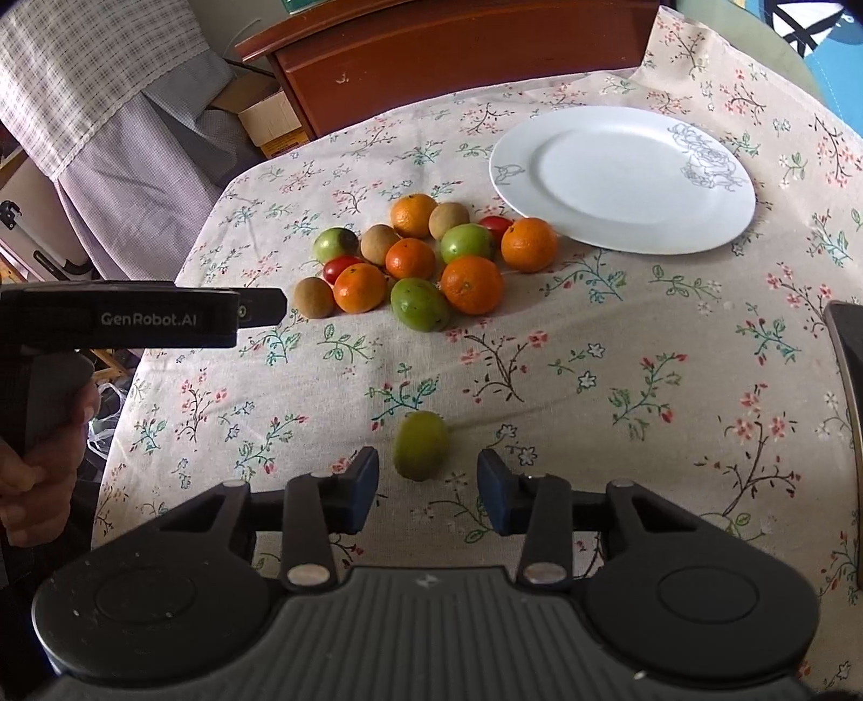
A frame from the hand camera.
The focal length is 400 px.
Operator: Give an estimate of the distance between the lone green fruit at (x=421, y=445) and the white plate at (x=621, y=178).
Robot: 23.8 centimetres.
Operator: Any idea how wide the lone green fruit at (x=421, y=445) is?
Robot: 2.6 centimetres.
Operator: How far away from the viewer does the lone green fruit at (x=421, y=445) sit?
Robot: 17.2 centimetres.
